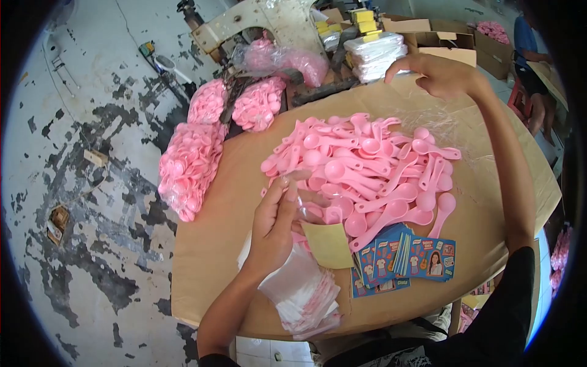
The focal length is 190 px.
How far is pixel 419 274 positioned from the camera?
193mm

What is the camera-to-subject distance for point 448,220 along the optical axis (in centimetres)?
21.9

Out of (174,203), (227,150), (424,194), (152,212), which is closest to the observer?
(424,194)

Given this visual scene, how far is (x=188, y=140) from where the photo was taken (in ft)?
1.618

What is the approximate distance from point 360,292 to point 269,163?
347mm

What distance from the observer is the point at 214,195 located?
537 millimetres

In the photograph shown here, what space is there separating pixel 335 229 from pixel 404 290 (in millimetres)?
152

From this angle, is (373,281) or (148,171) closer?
(373,281)

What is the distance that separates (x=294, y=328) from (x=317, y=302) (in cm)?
5.6

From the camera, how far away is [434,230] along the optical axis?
0.724 feet

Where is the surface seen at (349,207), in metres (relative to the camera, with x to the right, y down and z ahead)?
(0.097, 0.044, 0.296)

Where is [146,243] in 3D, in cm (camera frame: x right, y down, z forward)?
(-77.3, 33.7, 75.0)

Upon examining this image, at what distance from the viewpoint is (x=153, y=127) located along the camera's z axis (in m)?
0.998

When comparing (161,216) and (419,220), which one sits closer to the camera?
(419,220)

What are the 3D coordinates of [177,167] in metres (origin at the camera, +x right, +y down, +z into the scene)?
(-0.287, -0.034, 0.419)

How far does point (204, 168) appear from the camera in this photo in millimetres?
478

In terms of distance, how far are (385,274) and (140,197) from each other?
1.128 metres

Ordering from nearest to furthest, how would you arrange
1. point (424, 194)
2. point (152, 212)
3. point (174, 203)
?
point (424, 194)
point (174, 203)
point (152, 212)

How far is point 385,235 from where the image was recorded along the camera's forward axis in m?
0.252

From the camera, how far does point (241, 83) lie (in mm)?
795

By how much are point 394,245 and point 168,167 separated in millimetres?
525

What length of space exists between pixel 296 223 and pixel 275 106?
0.440 metres

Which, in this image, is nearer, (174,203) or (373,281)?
(373,281)
